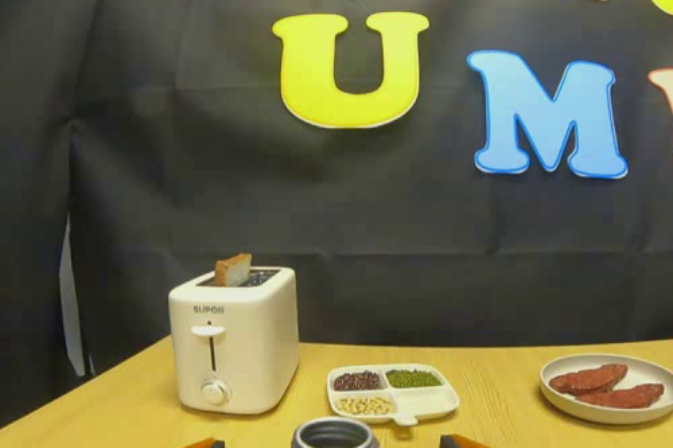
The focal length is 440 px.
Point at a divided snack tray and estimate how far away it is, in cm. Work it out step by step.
Location: (421, 401)
Edge pixels: (327, 394), (456, 394)
Size in pixels = 456 − 327 = 129 px
Real size ≈ 15.7 cm
Depth = focal length × real size ÷ size in pixels = 440 × 15.7 ÷ 129 = 53.6 cm
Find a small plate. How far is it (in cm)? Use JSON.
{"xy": [642, 371], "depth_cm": 48.3}
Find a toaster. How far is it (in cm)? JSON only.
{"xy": [236, 320], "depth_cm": 43.6}
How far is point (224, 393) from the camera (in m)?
0.446
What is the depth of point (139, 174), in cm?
79.3
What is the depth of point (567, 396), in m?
0.458
